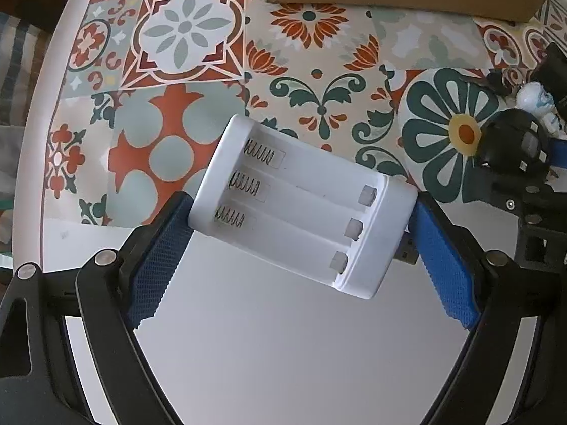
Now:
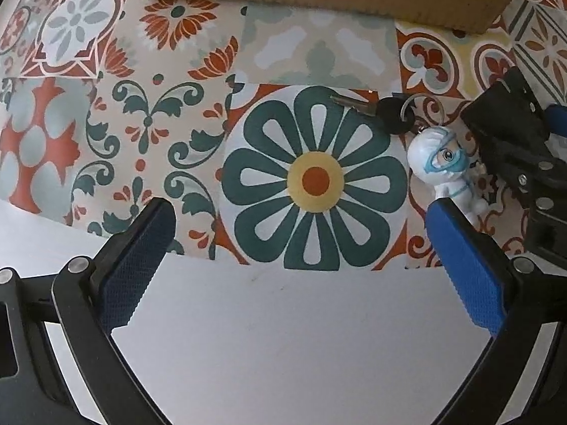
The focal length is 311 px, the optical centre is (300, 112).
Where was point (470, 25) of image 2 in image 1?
[518, 17]
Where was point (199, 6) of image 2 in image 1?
[327, 11]
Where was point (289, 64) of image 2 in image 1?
[419, 53]
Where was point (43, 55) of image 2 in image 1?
[152, 64]
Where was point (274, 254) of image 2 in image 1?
[454, 194]
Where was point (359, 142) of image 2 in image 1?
[482, 104]
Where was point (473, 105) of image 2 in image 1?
[535, 72]
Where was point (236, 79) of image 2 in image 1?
[387, 67]
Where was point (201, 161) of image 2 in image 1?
[383, 134]
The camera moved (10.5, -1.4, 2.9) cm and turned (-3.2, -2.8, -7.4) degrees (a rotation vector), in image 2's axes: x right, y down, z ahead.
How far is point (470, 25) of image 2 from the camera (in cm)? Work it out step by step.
In image 1: (518, 17)
Lens distortion: too large to triangulate
Estimated depth ≈ 16.7 cm
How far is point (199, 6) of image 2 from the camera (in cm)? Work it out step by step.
In image 1: (327, 11)
Lens distortion: too large to triangulate
Estimated depth ≈ 18.3 cm
